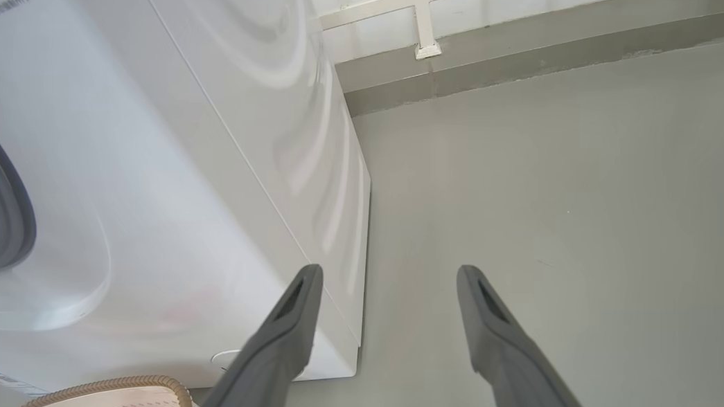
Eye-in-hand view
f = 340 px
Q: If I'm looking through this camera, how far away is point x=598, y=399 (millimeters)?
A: Somewhere near 345 millimeters.
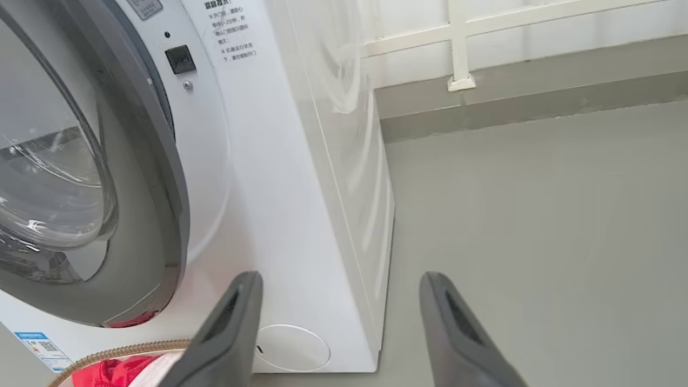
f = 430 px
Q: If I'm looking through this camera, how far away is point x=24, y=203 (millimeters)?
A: Somewhere near 502 millimeters.
